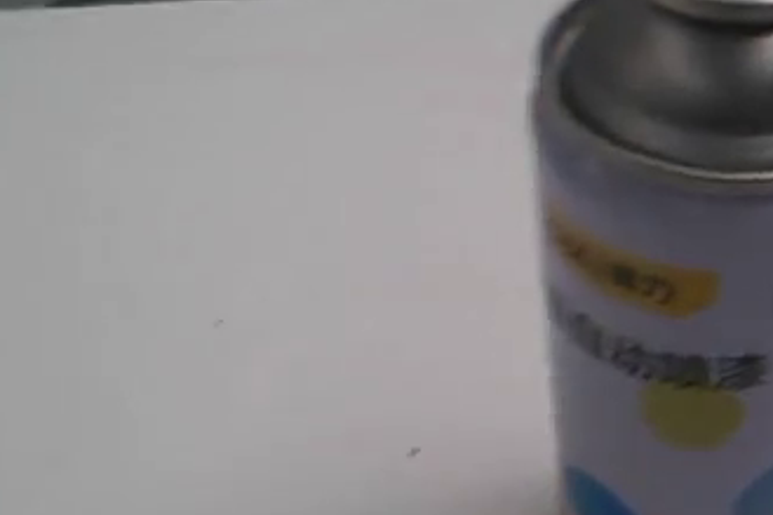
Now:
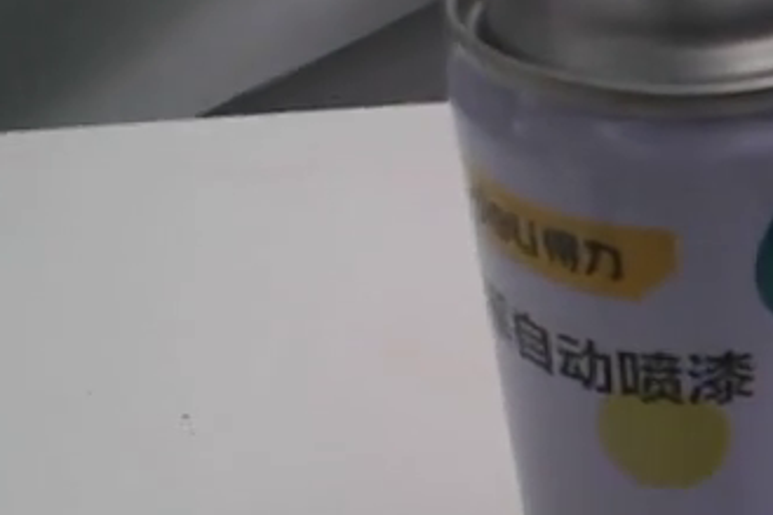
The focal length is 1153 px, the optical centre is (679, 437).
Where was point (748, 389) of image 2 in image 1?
[761, 379]
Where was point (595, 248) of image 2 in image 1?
[653, 281]
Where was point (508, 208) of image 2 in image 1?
[578, 240]
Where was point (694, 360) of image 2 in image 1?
[721, 361]
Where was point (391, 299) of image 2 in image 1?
[381, 200]
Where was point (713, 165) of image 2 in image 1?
[752, 228]
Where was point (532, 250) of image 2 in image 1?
[594, 272]
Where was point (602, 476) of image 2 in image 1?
[637, 436]
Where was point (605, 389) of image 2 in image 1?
[646, 377]
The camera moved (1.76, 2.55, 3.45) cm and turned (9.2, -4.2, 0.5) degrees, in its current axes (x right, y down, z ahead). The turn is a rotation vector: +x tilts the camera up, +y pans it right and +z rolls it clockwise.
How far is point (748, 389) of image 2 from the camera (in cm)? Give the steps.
Same point in image 1: (761, 379)
Lens distortion: small
Without the rotation = (761, 379) rotated by (-9.2, 4.2, -0.5) degrees = (848, 564)
Shift in y = 564 − 389 = 175 px
Pixels from centre = 564 − 437 = 127 px
Depth = (focal length × move down − pixels from centre × move ahead) / shift = (1153 × 2.55 − 127 × 3.45) / 175 = (2940.15 − 438.15) / 175 = 2502 / 175 = 14.3 cm
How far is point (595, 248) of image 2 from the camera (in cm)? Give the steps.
Same point in image 1: (653, 281)
Lens distortion: small
Without the rotation = (653, 281) rotated by (-9.2, 4.2, -0.5) degrees = (737, 467)
Shift in y = 467 − 248 = 219 px
Pixels from centre = 467 − 437 = 30 px
Depth = (focal length × move down − pixels from centre × move ahead) / shift = (1153 × 2.55 − 30 × 3.45) / 219 = (2940.15 − 103.5) / 219 = 2836.65 / 219 = 13.0 cm
